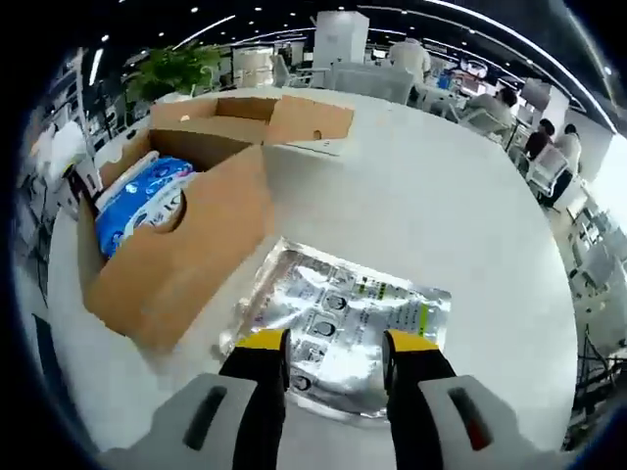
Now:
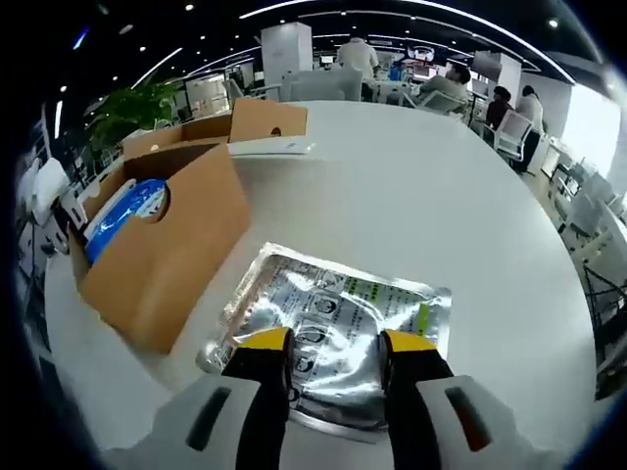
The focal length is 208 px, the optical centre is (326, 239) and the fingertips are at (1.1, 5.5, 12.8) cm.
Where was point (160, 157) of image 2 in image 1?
[187, 136]
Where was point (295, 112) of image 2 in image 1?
[340, 114]
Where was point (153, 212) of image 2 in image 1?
[168, 207]
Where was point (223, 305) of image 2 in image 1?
[238, 298]
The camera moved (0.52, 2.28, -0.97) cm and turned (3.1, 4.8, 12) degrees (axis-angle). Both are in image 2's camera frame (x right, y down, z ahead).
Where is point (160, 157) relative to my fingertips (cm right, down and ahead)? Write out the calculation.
Same point in image 1: (187, 136)
Lens distortion: too large to triangulate
Depth ≈ 17.0 cm
Right of the camera ≈ -19.6 cm
Down from the camera ≈ -9.7 cm
Offset = (right, down, depth) − fingertips = (-19.6, -9.7, 17.0) − (1.1, 5.5, 12.8) = (-20.7, -15.2, 4.2) cm
Would closing now pinch that exact spot? no
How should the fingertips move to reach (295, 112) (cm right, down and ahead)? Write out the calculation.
Same point in image 1: (340, 114)
Lens distortion: too large to triangulate
Depth ≈ 22.0 cm
Right of the camera ≈ -3.9 cm
Down from the camera ≈ -15.8 cm
Offset = (right, down, depth) − fingertips = (-3.9, -15.8, 22.0) − (1.1, 5.5, 12.8) = (-5.0, -21.3, 9.2) cm
Would closing now pinch that exact spot? no
